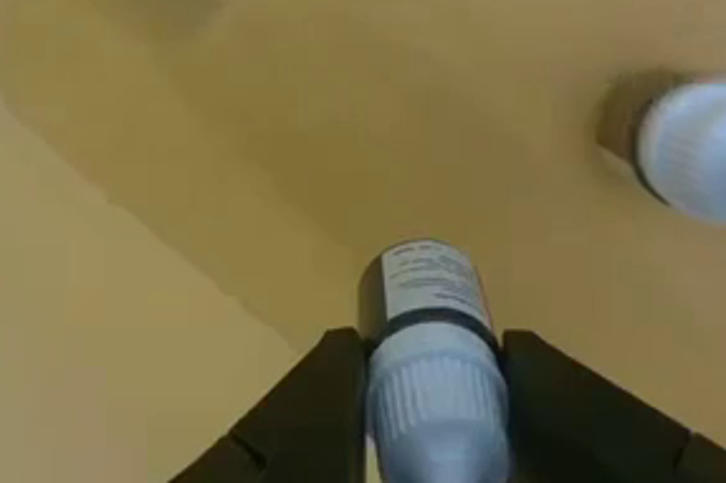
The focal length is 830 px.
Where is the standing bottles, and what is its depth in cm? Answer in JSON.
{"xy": [717, 152], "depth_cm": 9.5}
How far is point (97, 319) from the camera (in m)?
0.147
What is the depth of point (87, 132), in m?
0.140
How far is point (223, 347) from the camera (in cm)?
14.7
